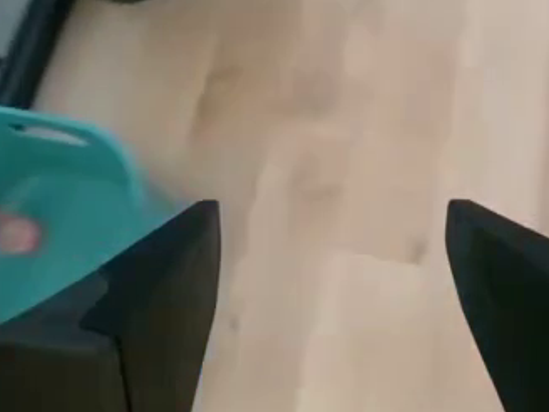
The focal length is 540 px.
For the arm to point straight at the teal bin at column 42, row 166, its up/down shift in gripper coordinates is 6.9 cm down.
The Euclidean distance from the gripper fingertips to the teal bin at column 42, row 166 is 25.1 cm.
